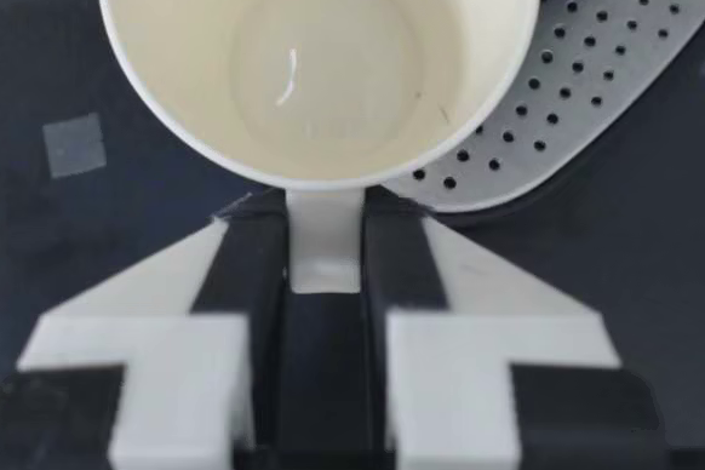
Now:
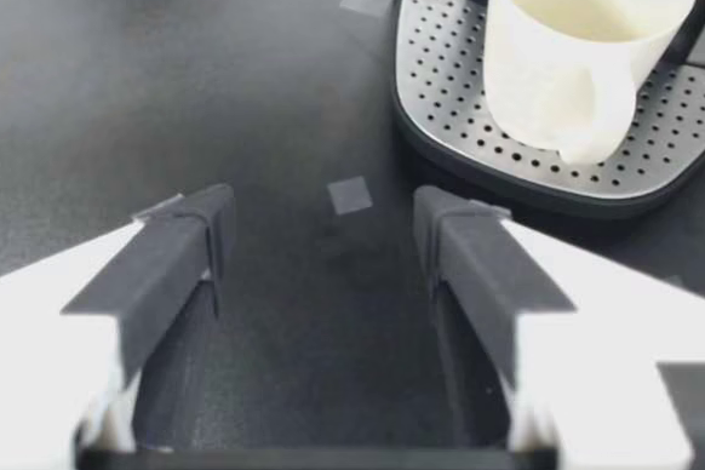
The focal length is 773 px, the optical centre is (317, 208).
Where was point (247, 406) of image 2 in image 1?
out of view
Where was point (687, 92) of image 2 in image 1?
[602, 15]
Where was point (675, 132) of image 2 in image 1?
[566, 90]
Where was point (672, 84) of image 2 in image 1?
[580, 0]
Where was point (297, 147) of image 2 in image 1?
[1, 58]
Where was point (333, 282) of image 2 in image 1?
[34, 291]
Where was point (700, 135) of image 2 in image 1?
[604, 101]
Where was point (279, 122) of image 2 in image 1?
out of view
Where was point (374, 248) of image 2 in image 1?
[100, 238]
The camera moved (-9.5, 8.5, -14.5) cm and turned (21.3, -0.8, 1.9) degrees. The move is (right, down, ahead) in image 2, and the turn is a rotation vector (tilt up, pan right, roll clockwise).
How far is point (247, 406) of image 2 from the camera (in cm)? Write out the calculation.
In image 1: out of view, so can't triangulate
Depth by eye: about 34.4 cm
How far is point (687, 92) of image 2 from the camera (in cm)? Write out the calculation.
In image 1: (602, 15)
Lens distortion: small
Corrected for the turn = (602, 15) rotated by (-21.3, 0.8, -1.9) degrees = (606, 297)
Shift in y = 297 - 92 = 205 px
Pixels from centre = 297 - 208 = 89 px
Depth = (focal length * move down - pixels from centre * move ahead) / shift = (773 * 8.5 - 89 * (-14.5)) / 205 = (6570.5 - (-1290.5)) / 205 = 7861 / 205 = 38.3 cm
